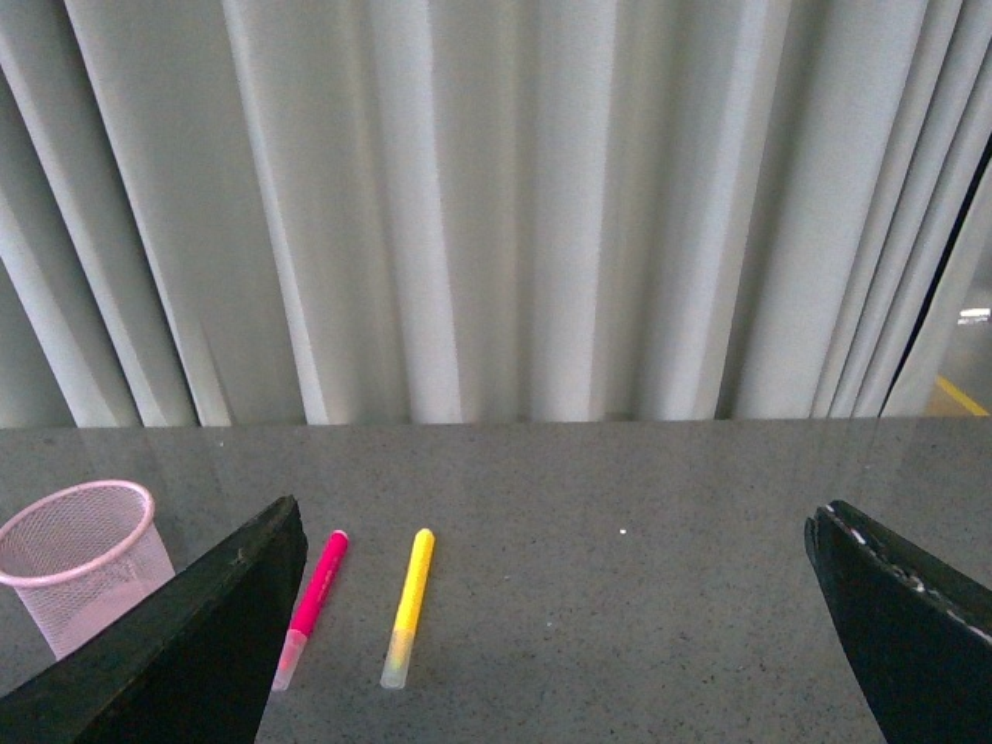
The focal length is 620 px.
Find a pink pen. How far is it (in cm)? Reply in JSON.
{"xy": [313, 595], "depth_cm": 44.4}
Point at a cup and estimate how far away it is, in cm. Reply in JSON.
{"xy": [78, 572], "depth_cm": 34.5}
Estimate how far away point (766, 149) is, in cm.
54.9
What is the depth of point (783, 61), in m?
0.511
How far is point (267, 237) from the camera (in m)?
0.603
